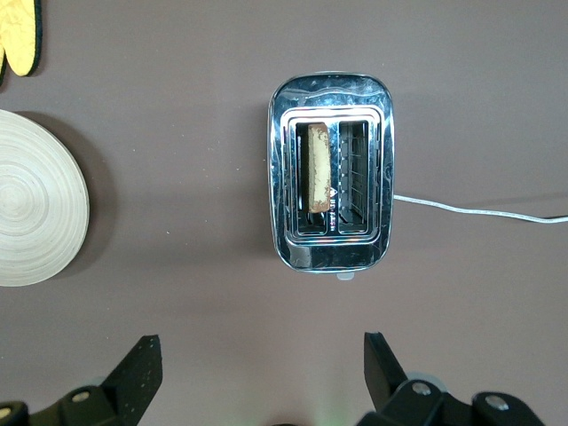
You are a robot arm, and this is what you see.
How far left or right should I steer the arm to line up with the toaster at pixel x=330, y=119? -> 2.6 in to the right
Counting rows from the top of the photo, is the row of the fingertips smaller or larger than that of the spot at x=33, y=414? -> smaller
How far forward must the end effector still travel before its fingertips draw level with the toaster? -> approx. 10.3 in
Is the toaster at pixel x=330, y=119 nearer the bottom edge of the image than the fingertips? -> no
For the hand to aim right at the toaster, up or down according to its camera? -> up
